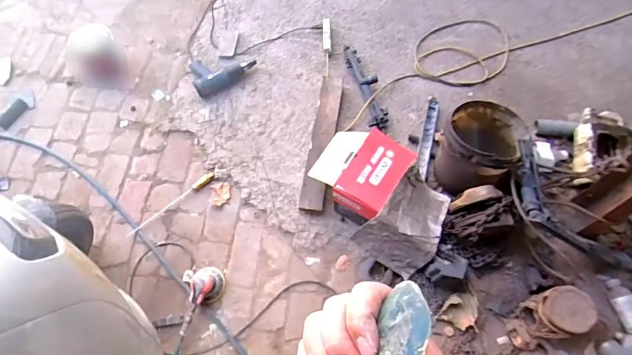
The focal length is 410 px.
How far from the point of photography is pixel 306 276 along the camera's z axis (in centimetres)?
139.9

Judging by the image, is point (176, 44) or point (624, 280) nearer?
point (624, 280)

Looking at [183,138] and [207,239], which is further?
[183,138]

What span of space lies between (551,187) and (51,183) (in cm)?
187.1

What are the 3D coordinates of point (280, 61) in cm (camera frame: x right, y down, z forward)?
(-15.0, -49.5, 172.7)

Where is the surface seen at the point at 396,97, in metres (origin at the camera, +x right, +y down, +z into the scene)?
(0.324, -0.324, 1.629)

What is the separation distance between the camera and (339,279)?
1.39 m

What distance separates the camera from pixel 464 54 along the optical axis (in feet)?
5.66

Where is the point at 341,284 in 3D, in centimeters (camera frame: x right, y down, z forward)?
(8.6, 36.5, 137.7)

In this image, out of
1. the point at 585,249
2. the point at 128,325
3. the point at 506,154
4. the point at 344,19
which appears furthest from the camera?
the point at 344,19

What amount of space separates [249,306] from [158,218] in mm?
469

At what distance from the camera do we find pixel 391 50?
5.674ft

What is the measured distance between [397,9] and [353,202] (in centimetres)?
105.3

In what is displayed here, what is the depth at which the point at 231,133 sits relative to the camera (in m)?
1.59

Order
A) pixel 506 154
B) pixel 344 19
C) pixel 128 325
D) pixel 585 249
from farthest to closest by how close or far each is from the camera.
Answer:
pixel 344 19, pixel 506 154, pixel 585 249, pixel 128 325

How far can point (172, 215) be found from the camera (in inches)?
58.72

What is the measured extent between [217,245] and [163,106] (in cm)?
64.6

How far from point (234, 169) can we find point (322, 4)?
0.88 m

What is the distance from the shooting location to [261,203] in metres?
1.49

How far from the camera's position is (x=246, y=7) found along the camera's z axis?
6.039 ft

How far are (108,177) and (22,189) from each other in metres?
0.32

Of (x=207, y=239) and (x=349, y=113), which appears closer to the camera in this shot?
(x=207, y=239)

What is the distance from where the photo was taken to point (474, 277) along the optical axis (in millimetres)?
1348
